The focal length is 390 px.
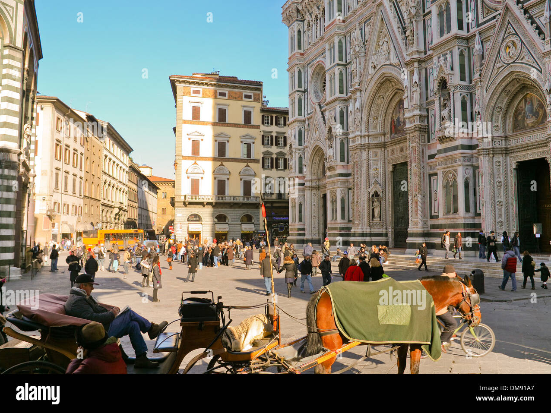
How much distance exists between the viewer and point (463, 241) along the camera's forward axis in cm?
2054

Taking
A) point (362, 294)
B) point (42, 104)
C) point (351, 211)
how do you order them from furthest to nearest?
point (42, 104), point (351, 211), point (362, 294)

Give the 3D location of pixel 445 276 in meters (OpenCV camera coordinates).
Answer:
(2.66, 1.10, 6.08)

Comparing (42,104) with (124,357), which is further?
(42,104)

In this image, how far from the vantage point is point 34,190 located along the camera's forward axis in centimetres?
2420

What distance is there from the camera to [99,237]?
3898 centimetres

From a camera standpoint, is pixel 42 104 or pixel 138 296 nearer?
pixel 138 296

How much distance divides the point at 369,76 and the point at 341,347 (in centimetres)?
2661

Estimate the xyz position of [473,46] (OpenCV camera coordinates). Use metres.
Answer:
(10.59, -8.53, 20.76)

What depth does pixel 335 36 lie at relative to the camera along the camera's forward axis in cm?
3168

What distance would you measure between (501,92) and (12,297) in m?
22.9

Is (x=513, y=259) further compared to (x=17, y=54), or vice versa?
(x=17, y=54)

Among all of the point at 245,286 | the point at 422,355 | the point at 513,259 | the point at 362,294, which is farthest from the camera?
the point at 245,286

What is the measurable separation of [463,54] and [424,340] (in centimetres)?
2060

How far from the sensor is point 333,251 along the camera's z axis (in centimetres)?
3040

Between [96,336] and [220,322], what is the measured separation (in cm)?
187

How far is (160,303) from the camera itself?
43.6 feet

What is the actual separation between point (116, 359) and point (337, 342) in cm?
280

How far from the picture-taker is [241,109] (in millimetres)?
52307

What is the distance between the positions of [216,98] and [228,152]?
7.30 m

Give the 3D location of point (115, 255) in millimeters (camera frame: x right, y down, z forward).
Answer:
(-10427, 3199, 25254)

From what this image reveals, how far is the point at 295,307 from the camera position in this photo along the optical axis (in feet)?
40.4

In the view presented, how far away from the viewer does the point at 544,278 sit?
1338 centimetres
